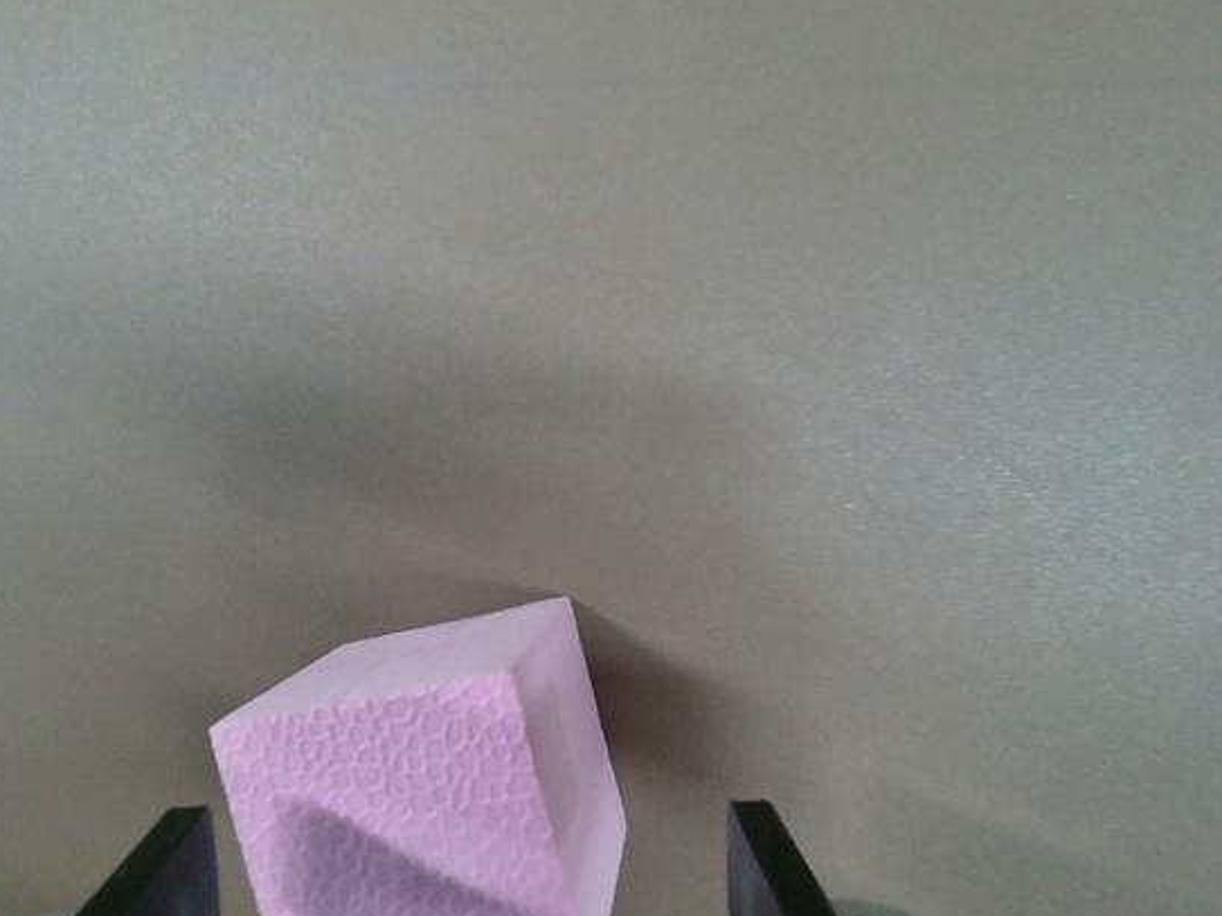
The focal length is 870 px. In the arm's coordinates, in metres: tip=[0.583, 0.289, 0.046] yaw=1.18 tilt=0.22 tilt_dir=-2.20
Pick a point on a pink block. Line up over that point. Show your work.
Pink block: at (426, 858)
Where the gripper would land: (474, 815)
Error right in the image ≈ -0.006 m
Error up in the image ≈ -0.004 m
Image right, in the arm's axes = (cos(yaw), sin(yaw)) = (cos(1.18), sin(1.18)) = (0.381, 0.925)
Image up, in the arm's axes = (-sin(yaw), cos(yaw)) = (-0.925, 0.381)
Move = error right × image right + error up × image up = -0.006 × (0.381, 0.925) + (-0.004) × (-0.925, 0.381) = (0.001, -0.007) m
Goal = tip + move = (0.583, 0.289) + (0.001, -0.007) = (0.584, 0.282) m
Distance to move = √(0.001² + (-0.007)²) = 0.007 m
Lined up before moving (within 0.02 m)? 0.007 < 0.02, so yes
